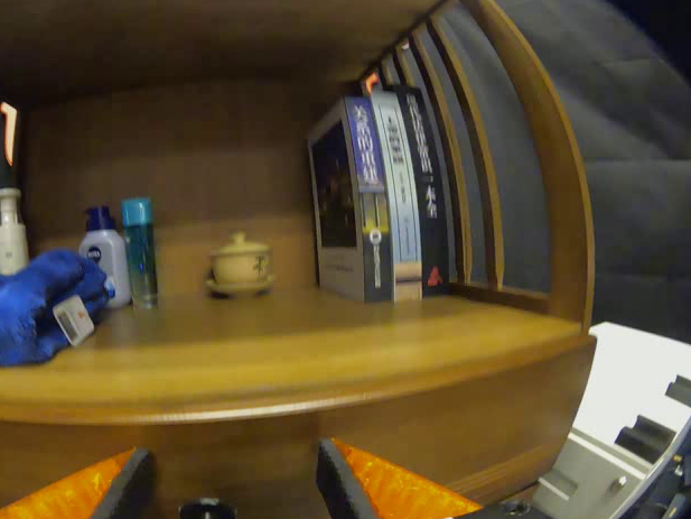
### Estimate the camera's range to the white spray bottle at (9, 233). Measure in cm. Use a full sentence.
Relative to the camera, the white spray bottle at (9, 233) sits at a depth of 31.6 centimeters.

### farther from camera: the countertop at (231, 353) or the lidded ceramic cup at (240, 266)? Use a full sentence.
Looking at the countertop at (231, 353) and the lidded ceramic cup at (240, 266), the one further back is the lidded ceramic cup.

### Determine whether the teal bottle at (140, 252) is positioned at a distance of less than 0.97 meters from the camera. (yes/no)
Yes.

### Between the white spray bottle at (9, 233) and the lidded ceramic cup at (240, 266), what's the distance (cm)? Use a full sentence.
Taking depth into account, the white spray bottle at (9, 233) and the lidded ceramic cup at (240, 266) are 31.1 centimeters apart.

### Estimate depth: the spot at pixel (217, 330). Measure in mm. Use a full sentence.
Looking through the camera, the spot at pixel (217, 330) is about 270 millimeters away.

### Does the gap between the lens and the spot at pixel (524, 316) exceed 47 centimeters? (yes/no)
No.

